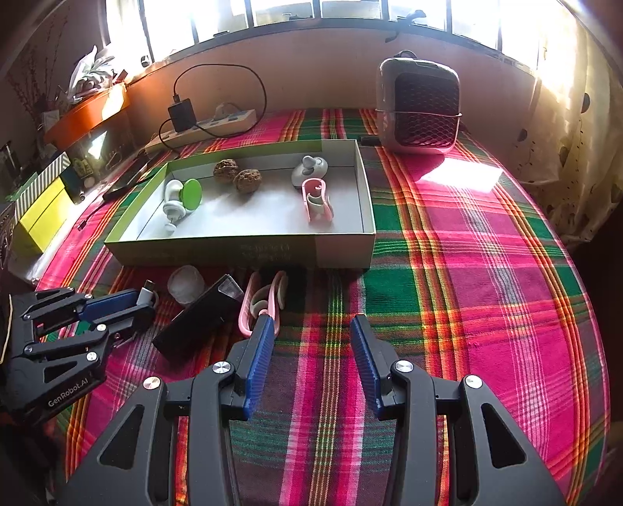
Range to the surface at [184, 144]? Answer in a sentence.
The surface at [184, 144] sits 39.6 centimetres from the camera.
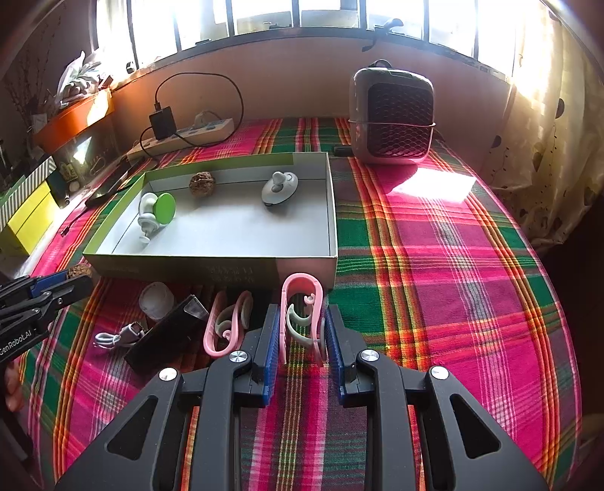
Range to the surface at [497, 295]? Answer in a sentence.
The surface at [497, 295] sits 14.3 centimetres from the camera.
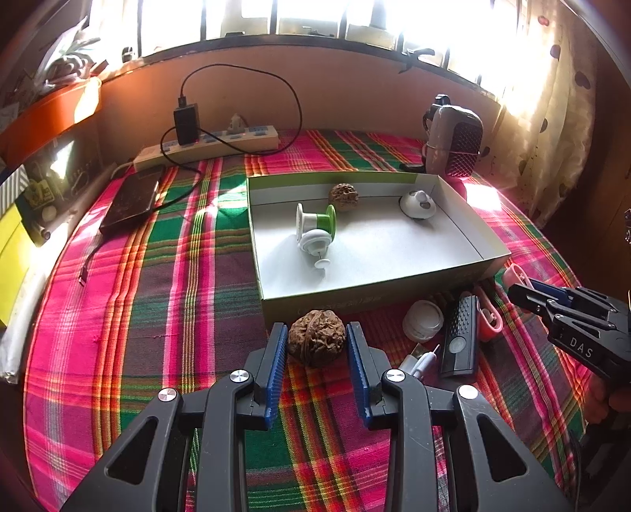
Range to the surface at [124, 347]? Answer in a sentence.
The surface at [124, 347] sits 13.1 centimetres from the camera.
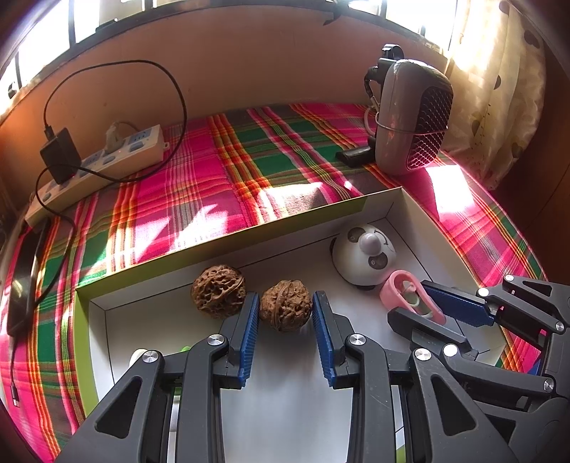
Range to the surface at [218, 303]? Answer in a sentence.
The surface at [218, 303] sits 10.5 centimetres from the camera.
